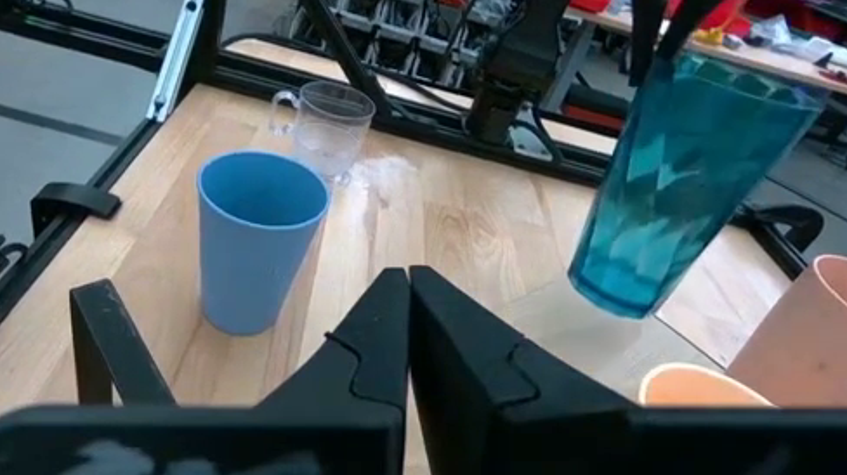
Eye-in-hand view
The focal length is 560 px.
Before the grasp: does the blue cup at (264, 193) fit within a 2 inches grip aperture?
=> no
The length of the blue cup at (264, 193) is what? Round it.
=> The object referred to as the blue cup at (264, 193) is roughly 5 inches long.
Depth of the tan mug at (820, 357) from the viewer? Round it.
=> Relative to the camera, the tan mug at (820, 357) sits at a depth of 11 inches.
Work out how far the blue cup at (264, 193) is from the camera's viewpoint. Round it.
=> The depth of the blue cup at (264, 193) is 15 inches.
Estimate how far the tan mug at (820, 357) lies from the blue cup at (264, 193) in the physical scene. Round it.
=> Measured point to point, the blue cup at (264, 193) and the tan mug at (820, 357) are 13 inches apart.
